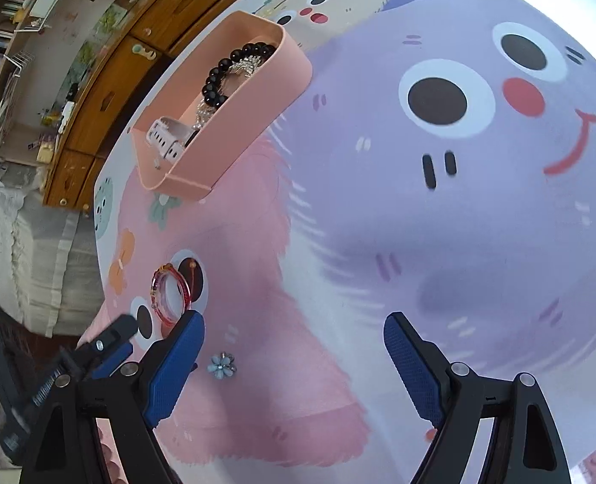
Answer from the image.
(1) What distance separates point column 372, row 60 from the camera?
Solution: 153 millimetres.
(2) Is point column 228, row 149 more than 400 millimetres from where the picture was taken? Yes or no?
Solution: No.
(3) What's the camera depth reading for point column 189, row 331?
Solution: 92 millimetres.
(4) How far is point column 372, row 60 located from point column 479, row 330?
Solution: 190 millimetres.
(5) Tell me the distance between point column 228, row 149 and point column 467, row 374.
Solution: 206 millimetres.
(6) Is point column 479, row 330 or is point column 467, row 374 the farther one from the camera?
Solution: Point column 479, row 330.
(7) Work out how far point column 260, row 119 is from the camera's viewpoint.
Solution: 186 millimetres.
